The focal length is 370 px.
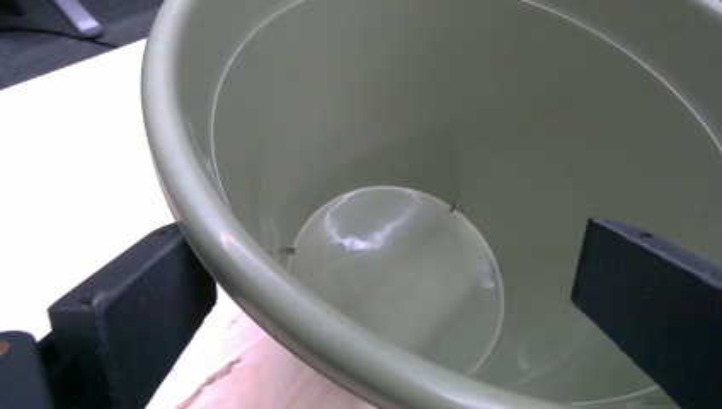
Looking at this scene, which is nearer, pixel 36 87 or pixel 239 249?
pixel 239 249

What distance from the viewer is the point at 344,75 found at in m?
0.182

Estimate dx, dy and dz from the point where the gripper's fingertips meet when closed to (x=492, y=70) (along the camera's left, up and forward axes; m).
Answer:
(-0.058, 0.076, 0.076)

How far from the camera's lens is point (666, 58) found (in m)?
0.160

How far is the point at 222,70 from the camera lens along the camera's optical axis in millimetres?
125

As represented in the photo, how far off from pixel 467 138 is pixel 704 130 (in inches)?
3.89

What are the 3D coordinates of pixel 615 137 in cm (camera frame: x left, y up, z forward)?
(-12.1, 3.2, 17.5)

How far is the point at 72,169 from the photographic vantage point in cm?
30.5

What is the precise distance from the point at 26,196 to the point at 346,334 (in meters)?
0.346

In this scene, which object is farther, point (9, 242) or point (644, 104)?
point (9, 242)

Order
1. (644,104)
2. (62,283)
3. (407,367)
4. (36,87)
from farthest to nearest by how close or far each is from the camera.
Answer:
(36,87), (62,283), (644,104), (407,367)

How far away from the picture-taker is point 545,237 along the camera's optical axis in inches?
7.49

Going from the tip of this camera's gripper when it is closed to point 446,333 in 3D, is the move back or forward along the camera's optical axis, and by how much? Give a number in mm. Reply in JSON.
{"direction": "forward", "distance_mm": 78}

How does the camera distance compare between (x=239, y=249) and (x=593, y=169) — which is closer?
(x=239, y=249)

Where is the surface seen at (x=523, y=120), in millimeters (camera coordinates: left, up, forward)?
(-85, 45, 194)

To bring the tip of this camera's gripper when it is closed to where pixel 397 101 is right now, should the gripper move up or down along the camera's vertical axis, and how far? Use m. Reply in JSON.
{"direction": "up", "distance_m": 0.063}

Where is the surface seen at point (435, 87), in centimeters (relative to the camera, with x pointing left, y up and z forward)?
(-3.9, 6.2, 19.6)

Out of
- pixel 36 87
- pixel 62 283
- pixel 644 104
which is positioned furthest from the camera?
pixel 36 87

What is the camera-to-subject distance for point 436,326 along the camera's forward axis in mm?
193

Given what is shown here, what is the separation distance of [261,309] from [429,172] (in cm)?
16.4

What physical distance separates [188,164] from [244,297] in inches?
1.23

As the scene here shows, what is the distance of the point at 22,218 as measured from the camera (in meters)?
0.278

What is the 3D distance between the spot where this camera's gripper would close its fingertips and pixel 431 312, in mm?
100

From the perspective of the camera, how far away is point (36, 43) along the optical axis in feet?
4.310

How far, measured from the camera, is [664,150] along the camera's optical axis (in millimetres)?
163

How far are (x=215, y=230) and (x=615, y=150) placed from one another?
0.606ft

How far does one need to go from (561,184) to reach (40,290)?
0.336 metres
